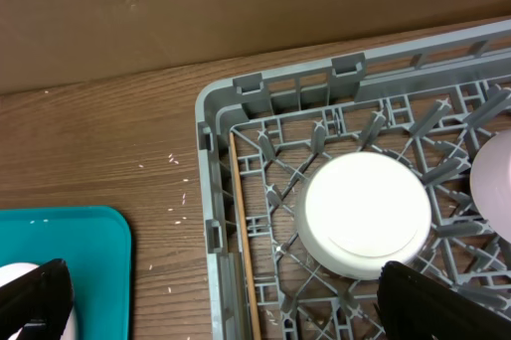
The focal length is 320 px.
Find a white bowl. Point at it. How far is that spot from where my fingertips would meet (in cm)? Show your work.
Where the fingertips would meet: pixel (223, 278), depth ≈ 9.5 cm
White bowl: pixel (362, 207), depth ≈ 26.5 cm
Forward = object depth − fingertip depth = 26.5 − 9.5 = 17.0 cm
Right of the fingertips ≈ 11.4 cm
Down from the fingertips ≈ 0.5 cm
Total distance = √(forward² + right² + down²) = √(17.0² + 11.4² + 0.5²) = 20.5 cm
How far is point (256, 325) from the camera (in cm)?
33.7
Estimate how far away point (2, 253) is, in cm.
45.0
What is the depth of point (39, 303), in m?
0.079
